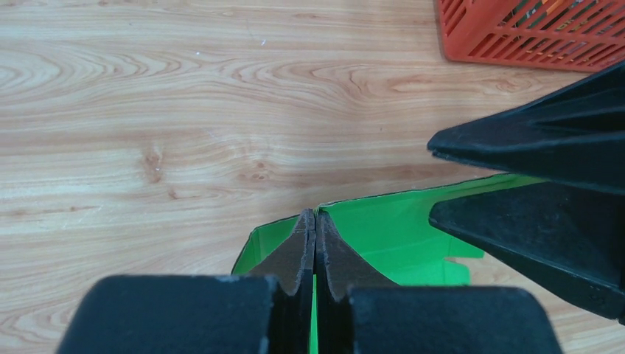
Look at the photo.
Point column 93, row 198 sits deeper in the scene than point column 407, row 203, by 8.3 cm.
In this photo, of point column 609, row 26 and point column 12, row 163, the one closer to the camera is point column 12, row 163.
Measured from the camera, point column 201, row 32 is 31.1 cm away.
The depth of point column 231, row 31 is 31.6 cm.
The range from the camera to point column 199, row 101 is 29.2 cm.
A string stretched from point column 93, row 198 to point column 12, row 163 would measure 6.9 cm.
